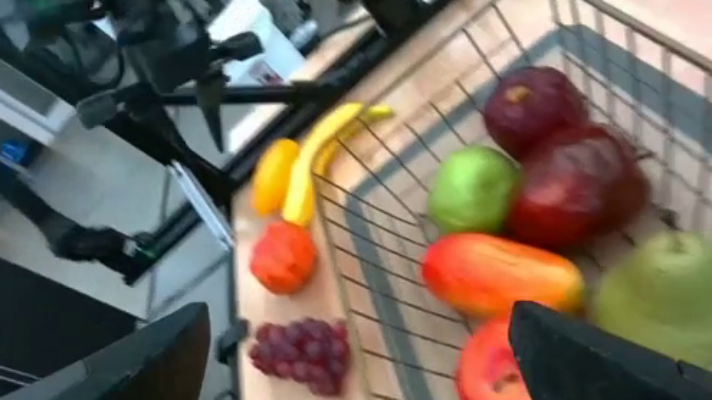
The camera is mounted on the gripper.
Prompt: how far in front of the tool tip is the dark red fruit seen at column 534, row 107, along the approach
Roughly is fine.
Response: It's 0.24 metres.

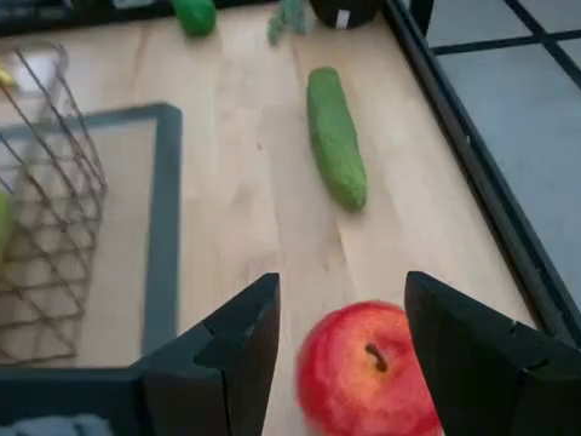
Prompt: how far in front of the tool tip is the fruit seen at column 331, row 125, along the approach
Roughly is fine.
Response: It's 0.24 metres.

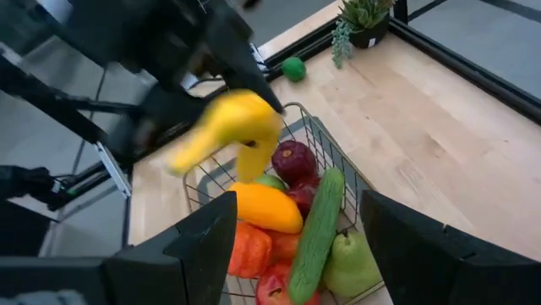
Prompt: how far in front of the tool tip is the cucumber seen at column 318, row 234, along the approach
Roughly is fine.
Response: It's 0.17 metres.

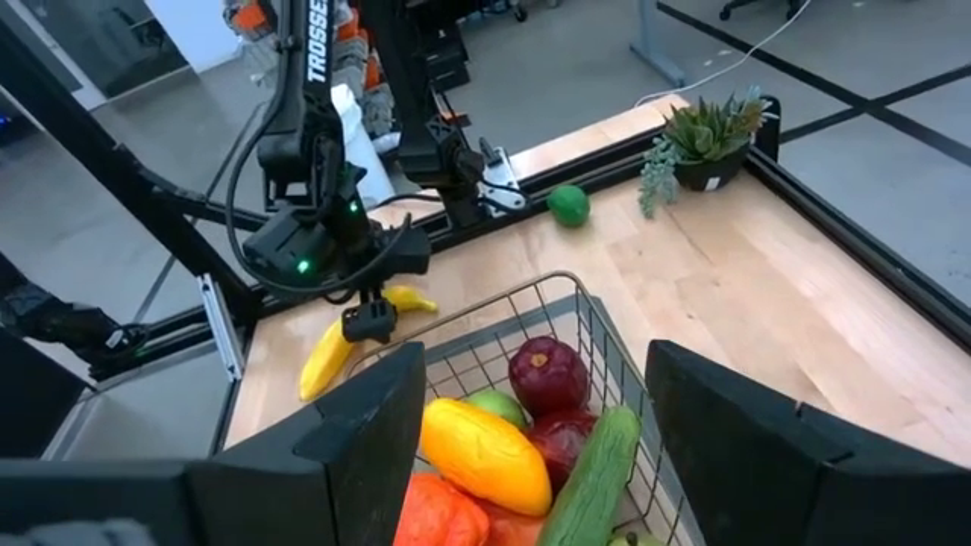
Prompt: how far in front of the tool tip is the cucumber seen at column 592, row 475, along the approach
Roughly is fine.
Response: It's 0.16 metres.

